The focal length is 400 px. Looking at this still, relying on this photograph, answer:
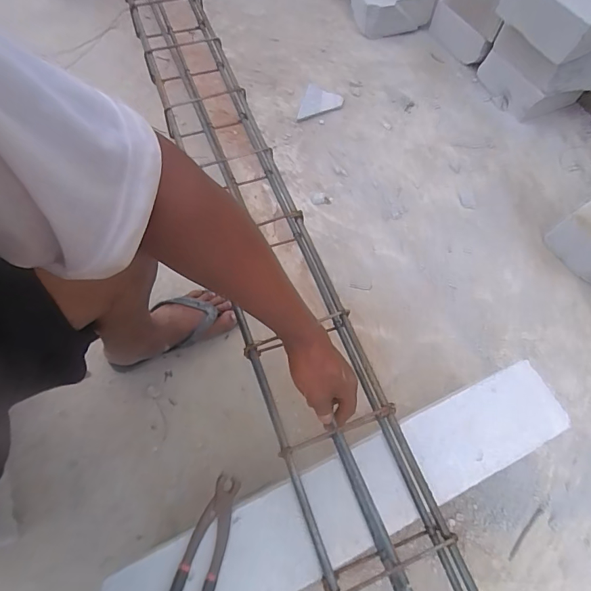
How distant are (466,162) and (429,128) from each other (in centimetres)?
13.5

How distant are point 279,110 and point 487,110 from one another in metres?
0.594

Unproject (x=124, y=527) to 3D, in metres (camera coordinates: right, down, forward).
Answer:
(-0.277, 0.370, 0.695)

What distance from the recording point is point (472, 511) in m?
0.724

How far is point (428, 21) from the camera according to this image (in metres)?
1.193

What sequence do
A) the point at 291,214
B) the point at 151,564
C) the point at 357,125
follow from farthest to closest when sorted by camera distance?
1. the point at 357,125
2. the point at 291,214
3. the point at 151,564

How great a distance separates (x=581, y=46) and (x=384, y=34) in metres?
0.576

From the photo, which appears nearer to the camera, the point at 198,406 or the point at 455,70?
the point at 198,406

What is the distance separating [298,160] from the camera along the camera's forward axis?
997 millimetres

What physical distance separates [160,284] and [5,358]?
0.428 m

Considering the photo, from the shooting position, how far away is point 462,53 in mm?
1179

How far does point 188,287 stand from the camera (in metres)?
0.834

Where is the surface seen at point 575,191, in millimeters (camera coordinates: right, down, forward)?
(706, -268, 996)

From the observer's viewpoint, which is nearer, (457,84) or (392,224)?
(392,224)

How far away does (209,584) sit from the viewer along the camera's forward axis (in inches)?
19.15

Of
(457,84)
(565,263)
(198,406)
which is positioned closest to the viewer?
(198,406)

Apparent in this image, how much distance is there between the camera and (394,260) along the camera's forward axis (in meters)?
0.895

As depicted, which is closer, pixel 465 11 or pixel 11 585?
pixel 11 585

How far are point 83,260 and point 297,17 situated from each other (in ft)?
4.307

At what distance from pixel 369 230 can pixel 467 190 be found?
29.4cm

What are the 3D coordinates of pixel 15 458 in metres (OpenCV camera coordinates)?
(-0.460, 0.263, 0.695)

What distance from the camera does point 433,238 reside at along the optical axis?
0.919 meters

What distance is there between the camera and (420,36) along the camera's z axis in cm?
123.5
